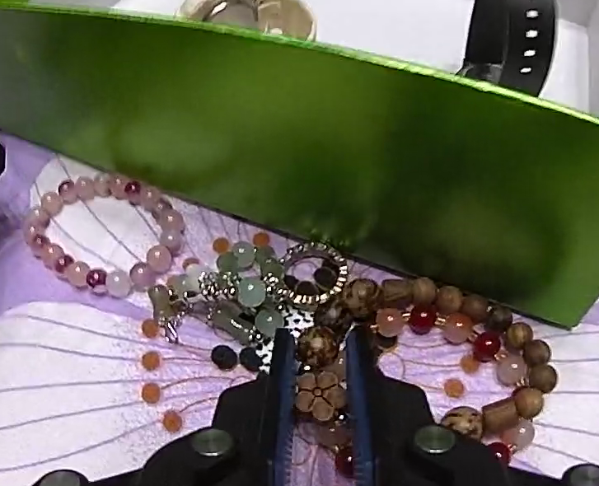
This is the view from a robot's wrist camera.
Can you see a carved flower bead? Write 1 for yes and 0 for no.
1
